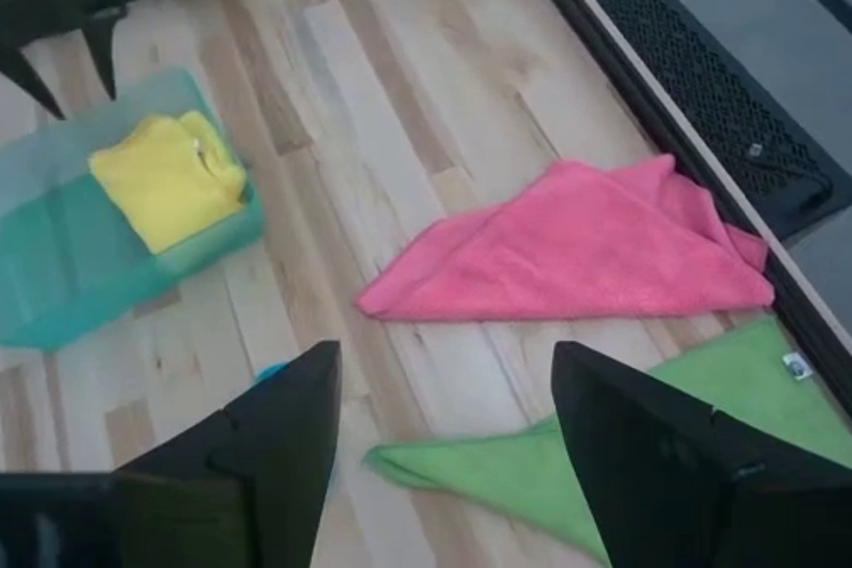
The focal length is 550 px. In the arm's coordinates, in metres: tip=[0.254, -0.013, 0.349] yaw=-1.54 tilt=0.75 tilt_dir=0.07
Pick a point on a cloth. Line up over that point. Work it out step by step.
Cloth: pixel (512, 472)
Where the gripper would land: (424, 460)
Gap right in the picture ≈ 0.069 m
Gap up in the picture ≈ -0.008 m
Picture right, in the arm's axes = (cos(yaw), sin(yaw)) = (cos(-1.54), sin(-1.54)) = (0.031, -1.000)
Picture up, in the arm's axes = (-sin(yaw), cos(yaw)) = (1.000, 0.031)
Move = gap right × picture right + gap up × picture up = 0.069 × (0.031, -1.000) + (-0.008) × (1.000, 0.031) = (-0.006, -0.069) m
Goal = tip + move = (0.254, -0.013) + (-0.006, -0.069) = (0.248, -0.082) m
Length of the move = √((-0.006)² + (-0.069)²) = 0.069 m
Lined up before moving (within 0.02 m)? 0.069 ≥ 0.02, so no
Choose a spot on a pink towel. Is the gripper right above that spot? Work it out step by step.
Pink towel: pixel (608, 245)
Where the gripper would land: (424, 460)
Gap right in the picture ≈ 0.172 m
Gap up in the picture ≈ 0.187 m
Picture right, in the arm's axes = (cos(yaw), sin(yaw)) = (cos(-1.54), sin(-1.54)) = (0.031, -1.000)
Picture up, in the arm's axes = (-sin(yaw), cos(yaw)) = (1.000, 0.031)
Move = gap right × picture right + gap up × picture up = 0.172 × (0.031, -1.000) + 0.187 × (1.000, 0.031) = (0.192, -0.166) m
Goal = tip + move = (0.254, -0.013) + (0.192, -0.166) = (0.446, -0.179) m
Length of the move = √(0.192² + (-0.166)²) = 0.254 m
Lined up (within 0.02 m)? 0.254 ≥ 0.02, so no
